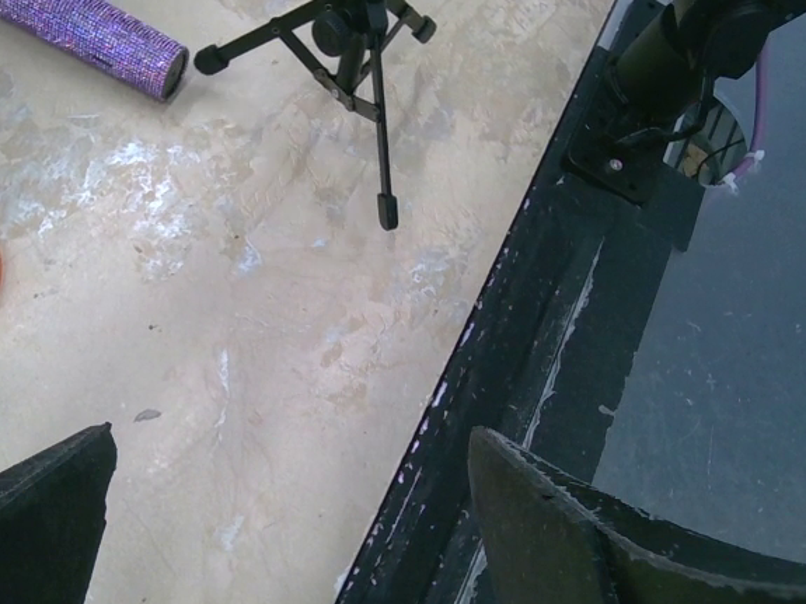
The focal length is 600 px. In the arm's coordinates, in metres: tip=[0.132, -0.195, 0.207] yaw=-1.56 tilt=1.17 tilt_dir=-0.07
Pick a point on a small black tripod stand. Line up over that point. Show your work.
Small black tripod stand: at (352, 34)
Spot straight below the gripper: (241, 496)
Gap right in the picture ≈ 0.047 m
Gap up in the picture ≈ 0.252 m
Picture right, in the arm's axes = (cos(yaw), sin(yaw)) = (cos(-1.56), sin(-1.56)) = (0.011, -1.000)
Picture up, in the arm's axes = (-sin(yaw), cos(yaw)) = (1.000, 0.011)
Move = gap right · picture right + gap up · picture up = 0.047 · (0.011, -1.000) + 0.252 · (1.000, 0.011) = (0.253, -0.044) m
Target = tip + move = (0.132, -0.195) + (0.253, -0.044) = (0.385, -0.239) m
Length of the move = √(0.253² + (-0.044)²) = 0.257 m
Lined up before the move (within 0.02 m)? 0.257 ≥ 0.02, so no
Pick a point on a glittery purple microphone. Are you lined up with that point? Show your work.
Glittery purple microphone: at (97, 31)
Spot straight below the gripper: (241, 496)
Gap right in the picture ≈ -0.101 m
Gap up in the picture ≈ 0.268 m
Picture right, in the arm's axes = (cos(yaw), sin(yaw)) = (cos(-1.56), sin(-1.56)) = (0.011, -1.000)
Picture up, in the arm's axes = (-sin(yaw), cos(yaw)) = (1.000, 0.011)
Move = gap right · picture right + gap up · picture up = -0.101 · (0.011, -1.000) + 0.268 · (1.000, 0.011) = (0.267, 0.104) m
Target = tip + move = (0.132, -0.195) + (0.267, 0.104) = (0.399, -0.091) m
Length of the move = √(0.267² + 0.104²) = 0.287 m
Lined up (within 0.02 m)? 0.287 ≥ 0.02, so no
